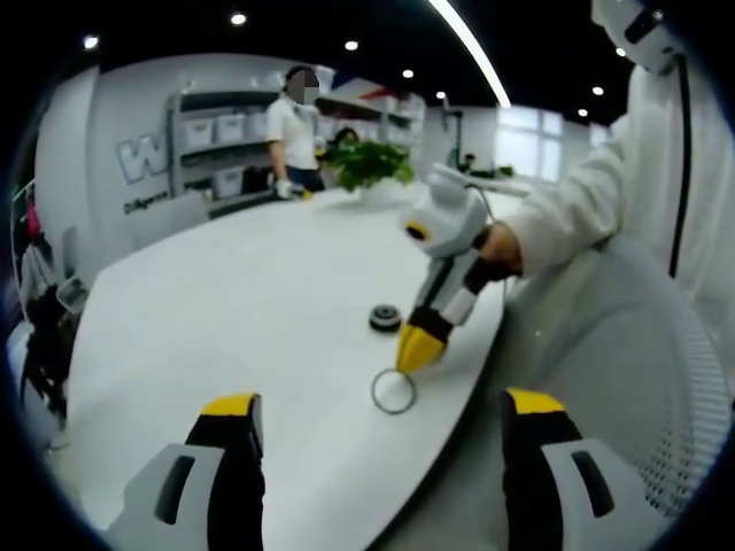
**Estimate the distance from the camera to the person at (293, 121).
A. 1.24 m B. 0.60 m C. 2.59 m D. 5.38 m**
A

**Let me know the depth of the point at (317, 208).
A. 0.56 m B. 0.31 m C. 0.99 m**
C

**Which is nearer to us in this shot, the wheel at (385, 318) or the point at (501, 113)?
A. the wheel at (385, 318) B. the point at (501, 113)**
A

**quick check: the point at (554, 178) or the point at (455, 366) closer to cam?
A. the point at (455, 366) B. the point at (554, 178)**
A

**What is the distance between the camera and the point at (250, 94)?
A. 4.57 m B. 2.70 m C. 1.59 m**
C

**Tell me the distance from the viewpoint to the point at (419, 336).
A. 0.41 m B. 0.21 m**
B

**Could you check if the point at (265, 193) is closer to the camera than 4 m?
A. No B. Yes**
B

